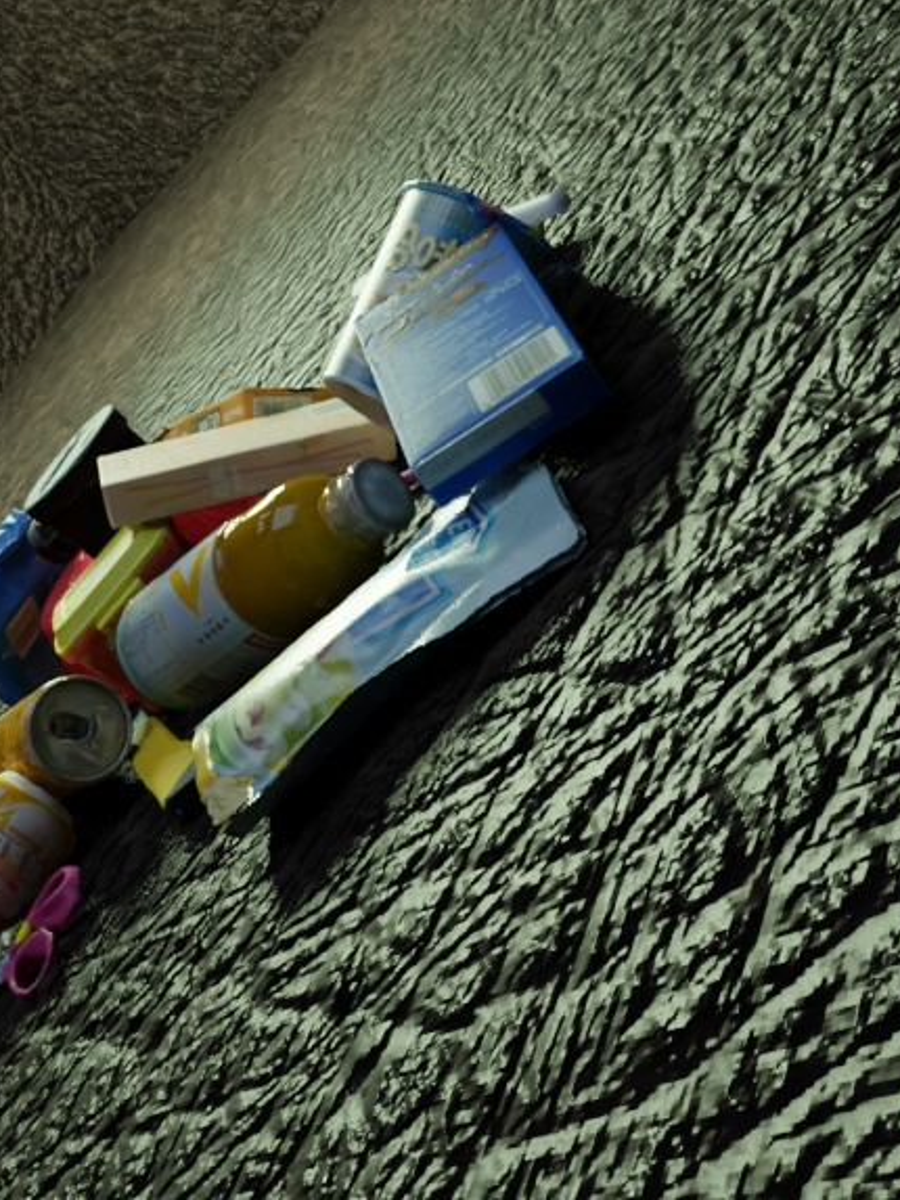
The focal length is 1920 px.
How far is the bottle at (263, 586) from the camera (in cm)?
92.1
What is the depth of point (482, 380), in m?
0.826
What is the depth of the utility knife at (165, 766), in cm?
96.3
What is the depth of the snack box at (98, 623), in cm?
104.0
